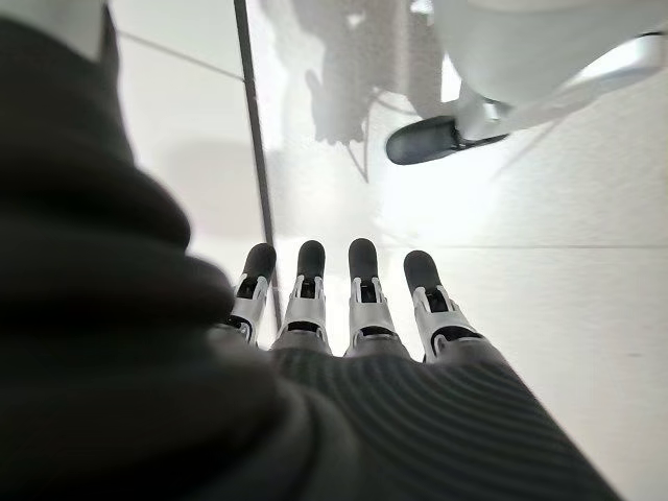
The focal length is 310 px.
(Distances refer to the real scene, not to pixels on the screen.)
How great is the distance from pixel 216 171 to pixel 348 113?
25.8cm

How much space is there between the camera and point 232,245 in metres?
0.469

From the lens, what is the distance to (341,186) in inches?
22.52

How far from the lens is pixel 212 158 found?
417mm

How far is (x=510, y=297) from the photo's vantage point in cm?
56.1

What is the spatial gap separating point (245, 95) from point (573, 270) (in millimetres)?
612

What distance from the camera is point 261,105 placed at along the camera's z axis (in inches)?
22.22

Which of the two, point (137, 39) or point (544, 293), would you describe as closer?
point (137, 39)

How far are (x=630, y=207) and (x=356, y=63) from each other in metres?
0.490

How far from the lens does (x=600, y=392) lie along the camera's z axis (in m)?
0.567

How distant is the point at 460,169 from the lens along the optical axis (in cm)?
52.0

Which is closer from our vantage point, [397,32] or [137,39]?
[137,39]

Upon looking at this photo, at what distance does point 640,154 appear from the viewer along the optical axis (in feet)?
1.482

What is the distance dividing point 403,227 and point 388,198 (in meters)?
0.059

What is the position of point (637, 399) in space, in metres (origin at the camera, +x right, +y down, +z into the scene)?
(0.611, 0.272, 0.552)

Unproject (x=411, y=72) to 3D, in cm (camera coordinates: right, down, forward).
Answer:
(16.7, -29.0, 49.6)

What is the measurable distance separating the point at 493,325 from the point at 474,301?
5.9 centimetres

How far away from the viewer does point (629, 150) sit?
0.454 metres

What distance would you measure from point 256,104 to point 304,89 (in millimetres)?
92

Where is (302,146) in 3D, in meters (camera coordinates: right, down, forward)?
(-0.010, -0.195, 0.568)
